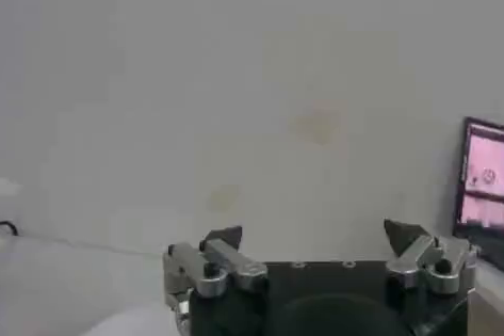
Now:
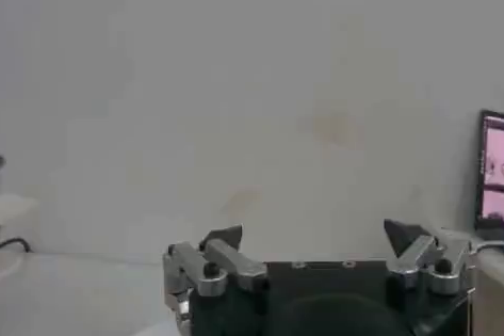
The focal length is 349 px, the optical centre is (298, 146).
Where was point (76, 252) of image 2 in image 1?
[62, 237]
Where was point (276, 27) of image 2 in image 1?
[267, 27]
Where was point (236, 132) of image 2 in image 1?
[223, 128]
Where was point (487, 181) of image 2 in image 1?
[468, 188]
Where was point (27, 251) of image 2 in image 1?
[14, 234]
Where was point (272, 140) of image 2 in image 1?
[258, 137]
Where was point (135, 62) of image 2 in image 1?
[128, 55]
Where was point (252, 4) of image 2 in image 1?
[244, 4]
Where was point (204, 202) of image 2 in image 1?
[189, 194]
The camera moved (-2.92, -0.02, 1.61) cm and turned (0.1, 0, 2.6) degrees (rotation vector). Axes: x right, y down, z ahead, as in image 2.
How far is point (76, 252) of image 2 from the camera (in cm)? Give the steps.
Match in image 1: (62, 237)
Lens distortion: small
With the camera's turn undone = (62, 237) rotated by (-0.1, 0, -2.6) degrees = (66, 248)
Parallax in x = 66 - 76 = -10 px
Pixels from centre = 66 - 298 = -232 px
Depth = (focal length · move right - pixels from centre · move ahead) / parallax = (349 · (-2.92) - (-232) · 1.61) / (-10) = (-1019.08 - (-373.52)) / (-10) = -645.56 / (-10) = 64.6 cm
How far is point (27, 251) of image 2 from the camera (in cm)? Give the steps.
Match in image 1: (14, 234)
Lens distortion: too large to triangulate
Depth ≈ 62.3 cm
